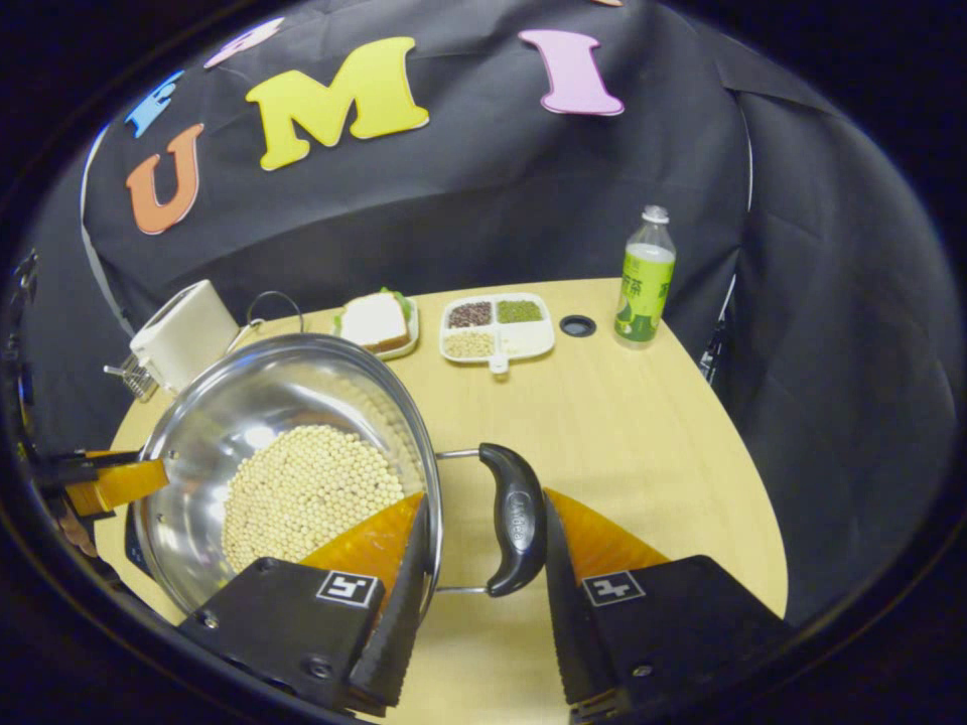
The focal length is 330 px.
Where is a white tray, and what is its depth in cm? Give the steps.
Position in the image: (524, 338)
Edge pixels: (439, 333), (554, 333)
Size in pixels = 554 − 439 = 115 px
Real size ≈ 16.3 cm
Depth = focal length × real size ÷ size in pixels = 330 × 16.3 ÷ 115 = 46.8 cm
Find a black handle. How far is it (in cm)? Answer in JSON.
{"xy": [520, 496], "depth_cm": 11.7}
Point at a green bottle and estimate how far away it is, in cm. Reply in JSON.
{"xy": [650, 248], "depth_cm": 30.2}
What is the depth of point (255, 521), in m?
0.18
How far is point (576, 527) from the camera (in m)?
0.10
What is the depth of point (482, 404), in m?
0.37
